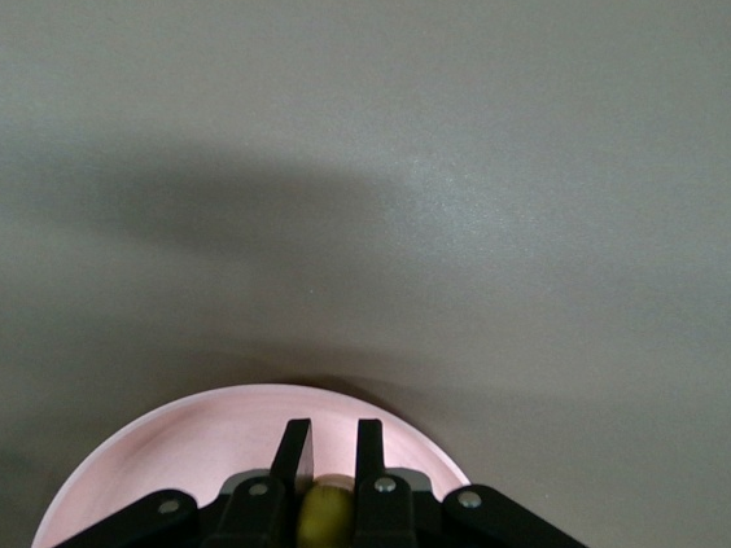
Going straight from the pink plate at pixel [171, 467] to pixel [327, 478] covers 10.2 cm.
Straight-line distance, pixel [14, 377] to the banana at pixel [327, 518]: 16.6 cm.
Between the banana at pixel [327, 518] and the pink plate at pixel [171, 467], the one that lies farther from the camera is the pink plate.
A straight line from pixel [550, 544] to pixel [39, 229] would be 21.3 cm long.
